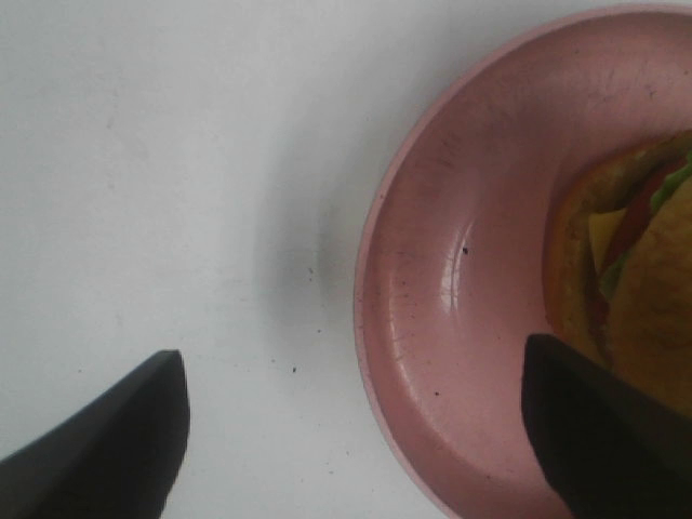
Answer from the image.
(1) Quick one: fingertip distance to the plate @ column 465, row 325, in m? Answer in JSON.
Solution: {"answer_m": 0.097}
